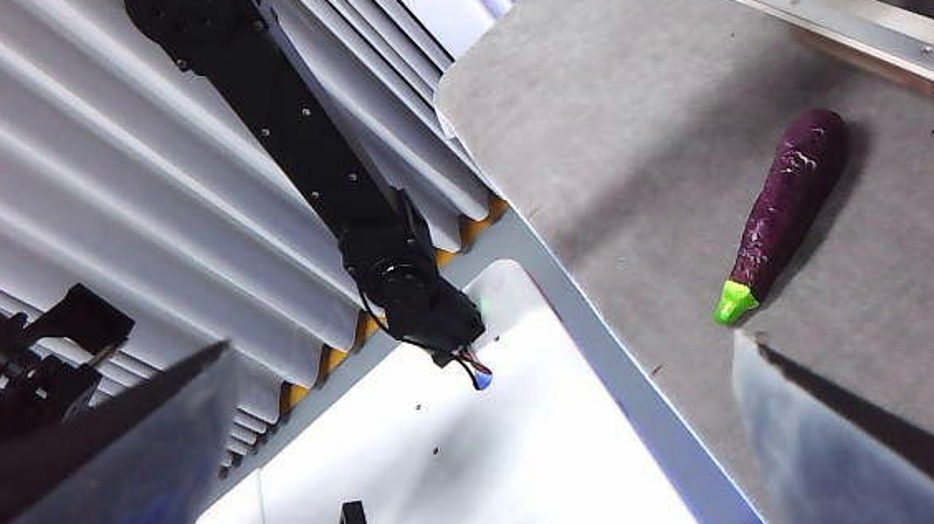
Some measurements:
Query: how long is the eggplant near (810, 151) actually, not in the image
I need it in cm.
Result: 15.3 cm.
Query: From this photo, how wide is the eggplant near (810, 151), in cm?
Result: 3.9 cm.
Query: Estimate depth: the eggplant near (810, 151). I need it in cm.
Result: 51.0 cm.
